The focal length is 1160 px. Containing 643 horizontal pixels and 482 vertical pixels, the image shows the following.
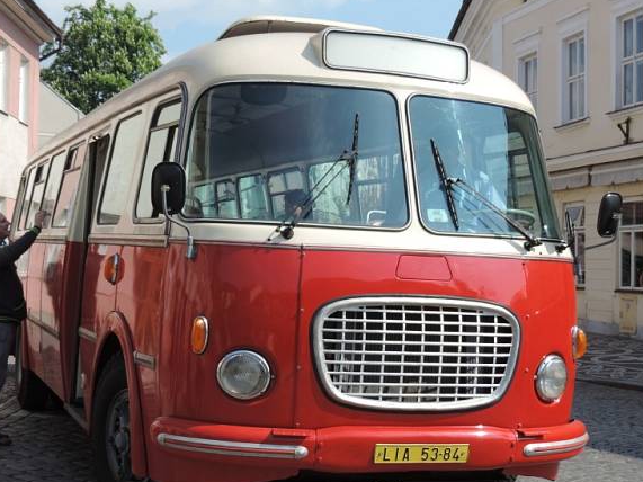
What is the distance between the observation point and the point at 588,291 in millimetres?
26096

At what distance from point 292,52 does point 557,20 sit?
2247 centimetres

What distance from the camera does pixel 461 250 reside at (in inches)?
232

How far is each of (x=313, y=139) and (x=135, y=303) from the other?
135 centimetres

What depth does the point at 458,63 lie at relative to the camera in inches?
258

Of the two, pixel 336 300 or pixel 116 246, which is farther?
pixel 116 246

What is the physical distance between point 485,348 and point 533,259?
594 mm

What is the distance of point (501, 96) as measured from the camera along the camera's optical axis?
6.70 m

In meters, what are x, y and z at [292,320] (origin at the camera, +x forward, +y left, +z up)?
(5.58, 0.14, -0.38)

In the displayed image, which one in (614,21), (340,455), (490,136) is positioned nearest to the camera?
(340,455)

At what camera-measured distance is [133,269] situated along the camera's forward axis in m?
6.52

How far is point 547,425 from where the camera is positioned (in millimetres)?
6020

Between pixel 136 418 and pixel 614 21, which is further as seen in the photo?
pixel 614 21

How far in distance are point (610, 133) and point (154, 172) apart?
2054 cm

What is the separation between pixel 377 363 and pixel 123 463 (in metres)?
1.68

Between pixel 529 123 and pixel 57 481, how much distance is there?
3.80 meters

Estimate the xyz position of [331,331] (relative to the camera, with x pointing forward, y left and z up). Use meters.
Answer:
(5.61, -0.05, -0.44)

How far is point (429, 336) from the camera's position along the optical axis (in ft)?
18.8

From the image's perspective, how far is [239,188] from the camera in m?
5.88

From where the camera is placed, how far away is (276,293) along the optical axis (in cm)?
560

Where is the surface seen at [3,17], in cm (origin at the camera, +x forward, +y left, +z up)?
(3118, 859, 604)

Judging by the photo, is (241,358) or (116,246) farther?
(116,246)

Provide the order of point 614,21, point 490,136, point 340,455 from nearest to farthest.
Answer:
point 340,455 → point 490,136 → point 614,21
